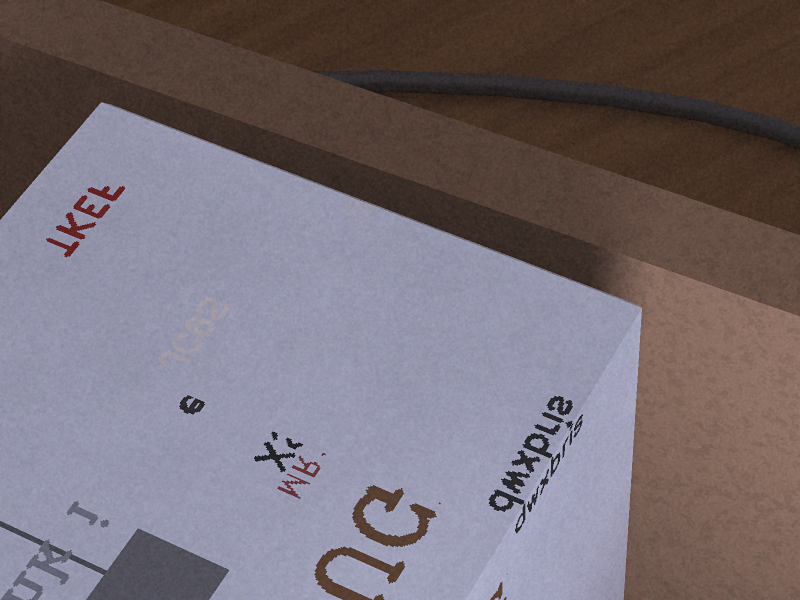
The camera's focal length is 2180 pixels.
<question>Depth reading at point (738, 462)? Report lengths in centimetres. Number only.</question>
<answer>26.9</answer>
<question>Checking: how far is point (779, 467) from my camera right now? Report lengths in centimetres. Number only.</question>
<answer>26.6</answer>
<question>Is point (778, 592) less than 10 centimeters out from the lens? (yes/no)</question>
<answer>No.</answer>
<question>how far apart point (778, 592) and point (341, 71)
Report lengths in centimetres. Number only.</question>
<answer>27.9</answer>
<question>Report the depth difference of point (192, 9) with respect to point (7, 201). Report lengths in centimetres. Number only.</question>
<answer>25.4</answer>
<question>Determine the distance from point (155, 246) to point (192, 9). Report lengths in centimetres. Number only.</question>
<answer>33.8</answer>
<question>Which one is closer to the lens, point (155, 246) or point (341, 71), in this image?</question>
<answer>point (155, 246)</answer>
